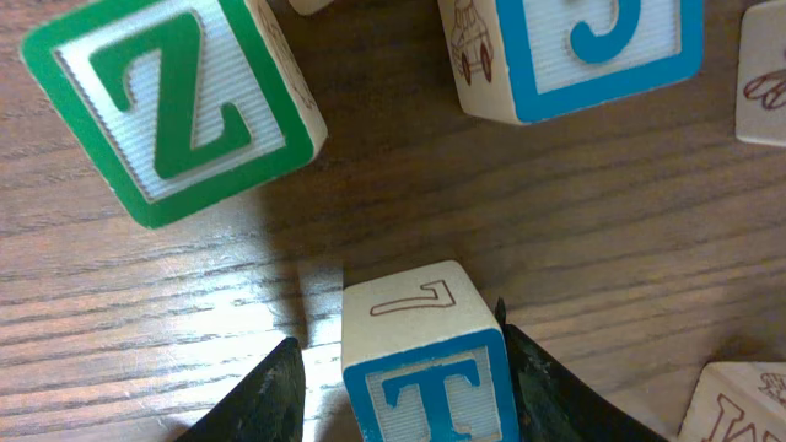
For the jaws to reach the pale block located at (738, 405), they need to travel 9 centimeters to the right, 2 centimeters down and 0 centimeters forward.
